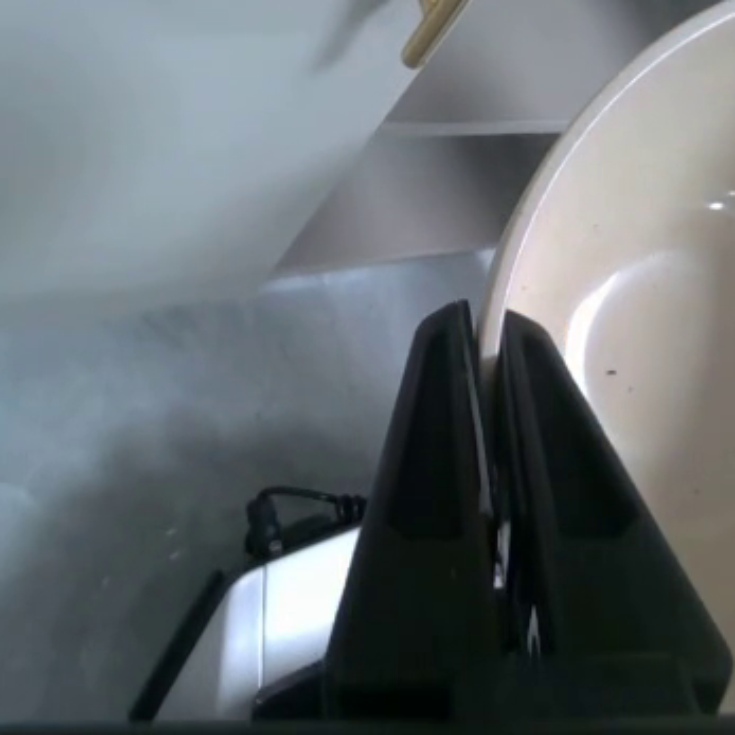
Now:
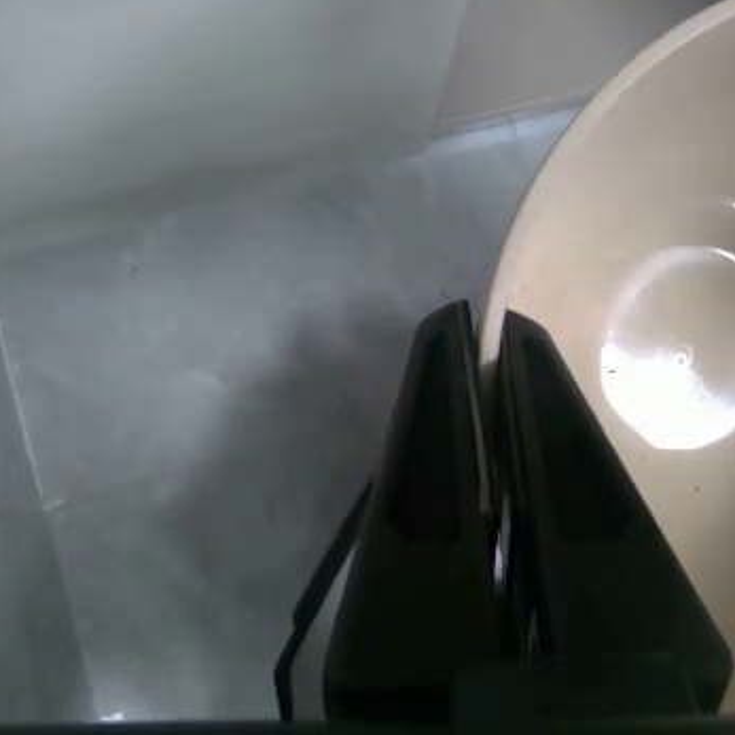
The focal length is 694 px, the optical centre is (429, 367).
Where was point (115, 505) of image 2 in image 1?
out of view
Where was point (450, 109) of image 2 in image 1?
[285, 261]
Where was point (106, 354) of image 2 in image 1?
out of view
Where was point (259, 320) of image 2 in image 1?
[77, 436]
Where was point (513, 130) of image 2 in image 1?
[321, 279]
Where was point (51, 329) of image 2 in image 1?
out of view
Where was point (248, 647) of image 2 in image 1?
out of view
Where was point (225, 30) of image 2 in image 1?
[157, 197]
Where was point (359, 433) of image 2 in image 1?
[173, 546]
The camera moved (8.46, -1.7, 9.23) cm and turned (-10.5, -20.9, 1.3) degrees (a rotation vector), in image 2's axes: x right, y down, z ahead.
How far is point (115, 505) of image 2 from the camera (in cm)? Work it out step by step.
In image 1: out of view, so can't triangulate
Depth by eye ≈ 66.1 cm
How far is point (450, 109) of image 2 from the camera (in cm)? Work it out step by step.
In image 1: (285, 261)
Lens distortion: small
With the camera's turn undone = (285, 261) rotated by (10.5, 20.9, -1.3) degrees = (537, 126)
Disparity in x = 537 − 450 = 87 px
Pixels from centre = 537 − 429 = 108 px
Depth = (focal length × move right − pixels from centre × move ahead) / disparity = (694 × 8.46 − 108 × 9.23) / 87 = (5871.24 − 996.84) / 87 = 4874.4 / 87 = 56.0 cm
